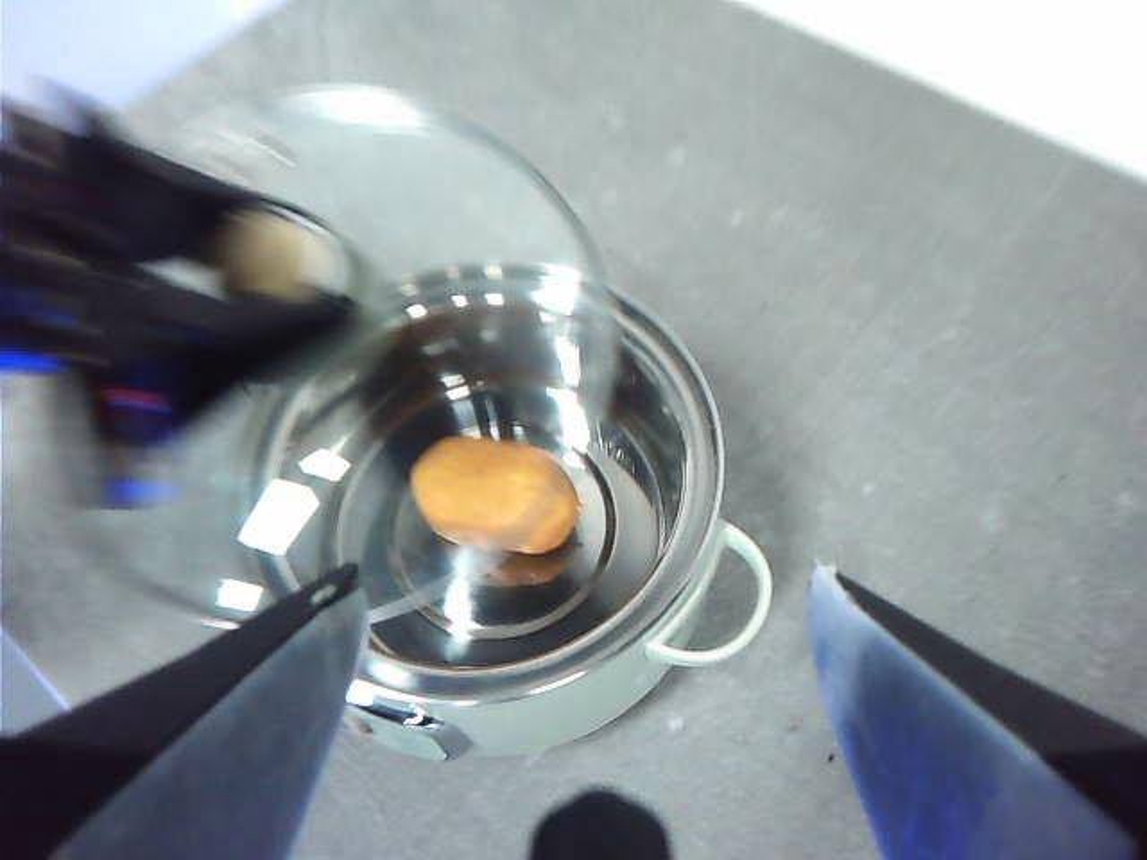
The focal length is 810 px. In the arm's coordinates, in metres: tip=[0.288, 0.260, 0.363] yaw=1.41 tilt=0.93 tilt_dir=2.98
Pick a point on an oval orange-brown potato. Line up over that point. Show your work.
Oval orange-brown potato: pixel (497, 497)
Where the gripper would land: (577, 827)
Gap right in the picture ~ -0.043 m
Gap up in the picture ~ 0.141 m
Picture right, in the arm's axes = (cos(yaw), sin(yaw)) = (cos(1.41), sin(1.41)) = (0.160, 0.987)
Picture up, in the arm's axes = (-sin(yaw), cos(yaw)) = (-0.987, 0.160)
Move = gap right * picture right + gap up * picture up = -0.043 * (0.160, 0.987) + 0.141 * (-0.987, 0.160) = (-0.146, -0.020) m
Goal = tip + move = (0.288, 0.260) + (-0.146, -0.020) = (0.142, 0.240) m
Distance to move = sqrt((-0.146)**2 + (-0.020)**2) = 0.147 m
Lined up to begin with (within 0.02 m)? 0.147 >= 0.02, so no
